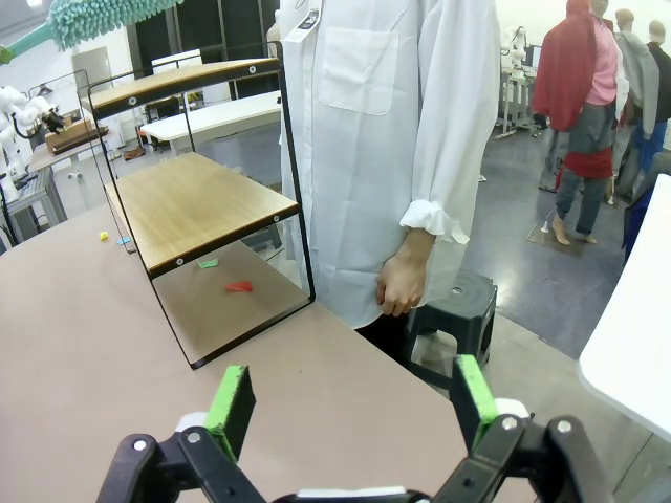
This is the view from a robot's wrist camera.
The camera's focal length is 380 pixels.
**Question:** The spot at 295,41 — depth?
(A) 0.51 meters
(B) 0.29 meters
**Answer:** (A) 0.51 meters

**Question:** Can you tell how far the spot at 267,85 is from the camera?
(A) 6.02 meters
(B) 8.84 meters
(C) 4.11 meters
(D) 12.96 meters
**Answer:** (A) 6.02 meters

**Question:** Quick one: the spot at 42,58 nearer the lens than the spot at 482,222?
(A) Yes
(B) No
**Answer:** (B) No

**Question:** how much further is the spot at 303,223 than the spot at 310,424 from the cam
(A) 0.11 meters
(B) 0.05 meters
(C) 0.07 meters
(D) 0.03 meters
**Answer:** (A) 0.11 meters

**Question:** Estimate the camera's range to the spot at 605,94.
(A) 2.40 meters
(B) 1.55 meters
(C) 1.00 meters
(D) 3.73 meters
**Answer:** (B) 1.55 meters

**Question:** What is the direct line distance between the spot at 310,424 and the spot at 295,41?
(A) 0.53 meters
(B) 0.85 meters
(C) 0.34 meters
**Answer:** (A) 0.53 meters

